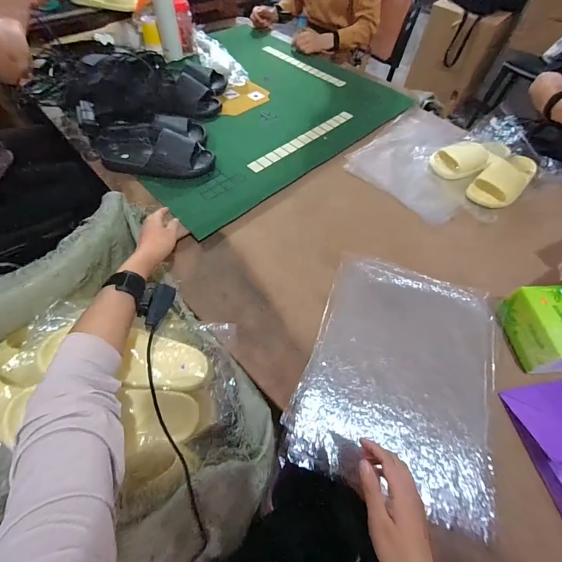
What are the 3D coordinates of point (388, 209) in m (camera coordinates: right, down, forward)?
(0.253, -0.167, 0.702)

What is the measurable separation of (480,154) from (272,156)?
0.511 m

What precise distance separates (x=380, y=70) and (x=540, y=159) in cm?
158.9

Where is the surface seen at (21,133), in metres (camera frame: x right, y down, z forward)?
(-0.765, -0.436, 0.882)

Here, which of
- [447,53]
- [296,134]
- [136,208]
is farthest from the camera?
[447,53]

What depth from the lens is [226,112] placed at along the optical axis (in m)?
0.867

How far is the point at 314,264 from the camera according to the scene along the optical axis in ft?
1.995

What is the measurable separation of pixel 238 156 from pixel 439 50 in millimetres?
1700

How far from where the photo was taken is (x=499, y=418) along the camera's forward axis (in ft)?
1.561

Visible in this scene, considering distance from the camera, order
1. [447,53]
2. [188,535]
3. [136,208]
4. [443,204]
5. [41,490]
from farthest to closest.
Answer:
[447,53] > [443,204] > [136,208] > [188,535] > [41,490]

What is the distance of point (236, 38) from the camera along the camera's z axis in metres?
1.113

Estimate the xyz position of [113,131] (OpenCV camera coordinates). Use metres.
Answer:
(-0.423, -0.378, 0.757)

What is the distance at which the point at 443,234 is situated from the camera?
2.281ft

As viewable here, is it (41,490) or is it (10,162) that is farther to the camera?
(10,162)

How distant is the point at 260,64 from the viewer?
1.039 metres

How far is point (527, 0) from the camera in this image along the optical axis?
149.7 cm

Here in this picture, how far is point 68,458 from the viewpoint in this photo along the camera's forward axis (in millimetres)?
252

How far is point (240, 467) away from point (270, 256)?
374 mm

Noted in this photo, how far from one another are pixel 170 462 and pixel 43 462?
0.745 feet

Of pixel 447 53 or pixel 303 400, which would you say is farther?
pixel 447 53

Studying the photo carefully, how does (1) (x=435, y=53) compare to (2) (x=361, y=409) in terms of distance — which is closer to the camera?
(2) (x=361, y=409)

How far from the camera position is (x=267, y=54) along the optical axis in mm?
1073

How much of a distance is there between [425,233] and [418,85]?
5.695 ft
